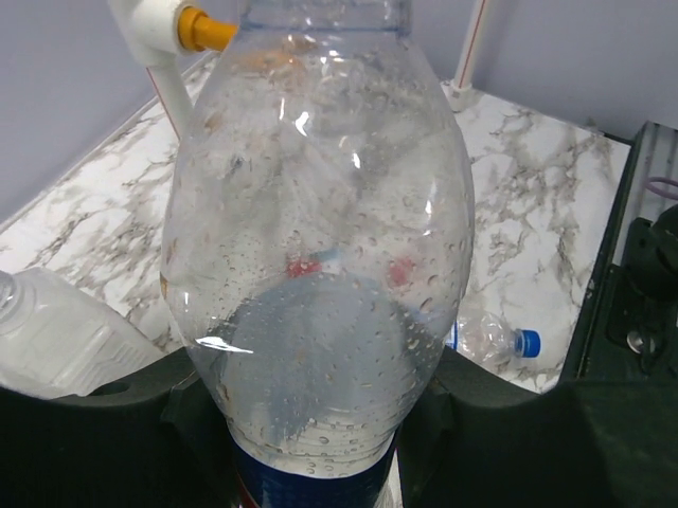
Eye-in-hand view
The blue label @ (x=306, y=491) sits 0.073 m from the camera.
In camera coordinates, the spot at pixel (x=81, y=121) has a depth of 0.608 m.
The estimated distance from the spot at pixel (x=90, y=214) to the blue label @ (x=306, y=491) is 0.613 m.
